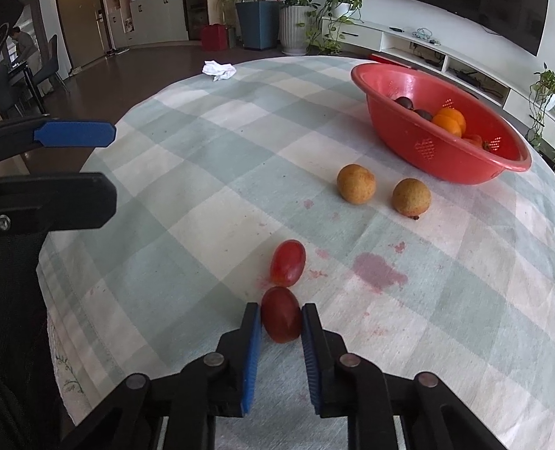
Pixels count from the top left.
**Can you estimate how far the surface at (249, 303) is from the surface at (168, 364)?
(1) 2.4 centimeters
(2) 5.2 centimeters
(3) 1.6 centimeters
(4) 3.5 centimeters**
2

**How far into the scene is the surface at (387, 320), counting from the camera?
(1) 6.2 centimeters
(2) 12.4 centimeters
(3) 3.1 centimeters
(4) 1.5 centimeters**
2

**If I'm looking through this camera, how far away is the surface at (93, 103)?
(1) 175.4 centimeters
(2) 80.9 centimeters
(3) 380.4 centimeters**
1

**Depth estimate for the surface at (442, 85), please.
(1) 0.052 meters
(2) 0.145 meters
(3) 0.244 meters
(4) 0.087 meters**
3

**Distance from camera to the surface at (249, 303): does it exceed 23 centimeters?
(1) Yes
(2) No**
2

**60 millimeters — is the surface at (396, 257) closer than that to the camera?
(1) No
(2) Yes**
1

